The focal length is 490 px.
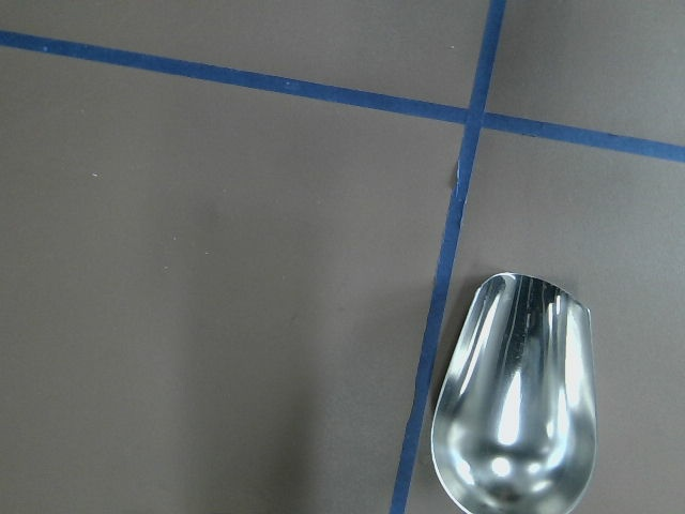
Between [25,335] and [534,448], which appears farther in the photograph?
[25,335]

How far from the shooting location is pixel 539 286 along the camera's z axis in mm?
315

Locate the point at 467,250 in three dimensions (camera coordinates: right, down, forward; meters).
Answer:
(0.081, -0.003, 0.325)

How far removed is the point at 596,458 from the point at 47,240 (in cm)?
39.8

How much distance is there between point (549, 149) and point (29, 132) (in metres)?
0.344

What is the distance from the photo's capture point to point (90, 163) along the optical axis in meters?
0.331

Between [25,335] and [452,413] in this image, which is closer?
[452,413]

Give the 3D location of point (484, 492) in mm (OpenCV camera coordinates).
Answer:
(87, 147, 306)

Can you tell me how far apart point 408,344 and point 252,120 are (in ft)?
0.592

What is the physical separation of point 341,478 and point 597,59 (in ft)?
1.057

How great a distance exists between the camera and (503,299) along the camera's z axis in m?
0.316

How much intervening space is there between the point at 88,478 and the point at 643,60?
46.4 cm

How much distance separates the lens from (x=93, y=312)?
33.6 cm

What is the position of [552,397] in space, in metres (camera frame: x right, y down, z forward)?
(0.130, 0.089, 0.307)

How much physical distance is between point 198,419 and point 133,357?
61 millimetres

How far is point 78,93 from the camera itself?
0.328 m

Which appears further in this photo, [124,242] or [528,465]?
[124,242]

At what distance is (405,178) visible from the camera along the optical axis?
0.324 m

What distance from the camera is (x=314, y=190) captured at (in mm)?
326

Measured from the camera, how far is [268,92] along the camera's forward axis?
1.062 feet

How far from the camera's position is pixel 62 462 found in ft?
1.126
